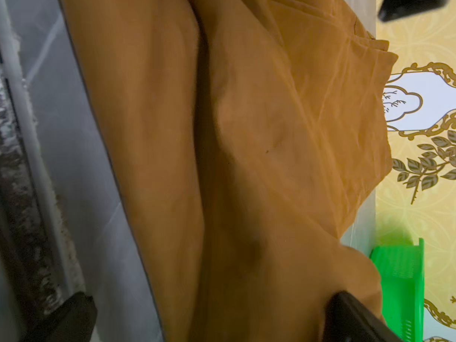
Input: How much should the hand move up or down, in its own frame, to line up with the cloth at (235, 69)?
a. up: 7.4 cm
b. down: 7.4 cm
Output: a
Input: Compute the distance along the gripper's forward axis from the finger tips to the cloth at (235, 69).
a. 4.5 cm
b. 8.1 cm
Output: a
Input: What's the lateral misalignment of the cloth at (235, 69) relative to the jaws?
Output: right: 1.1 cm
